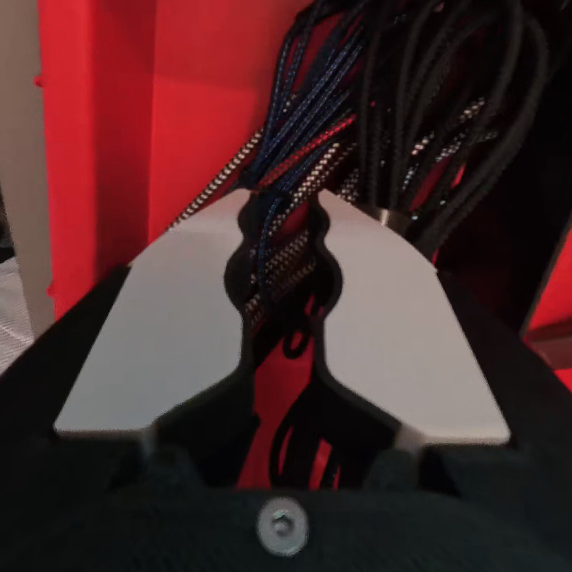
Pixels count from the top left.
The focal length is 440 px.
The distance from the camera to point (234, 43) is 158 mm.
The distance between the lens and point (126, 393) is 73 mm.
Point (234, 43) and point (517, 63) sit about 101 mm from each other.
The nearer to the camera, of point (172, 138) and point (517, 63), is point (517, 63).
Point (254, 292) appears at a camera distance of 171 mm.
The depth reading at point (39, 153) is 187 mm.
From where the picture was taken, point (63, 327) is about 83 mm away.
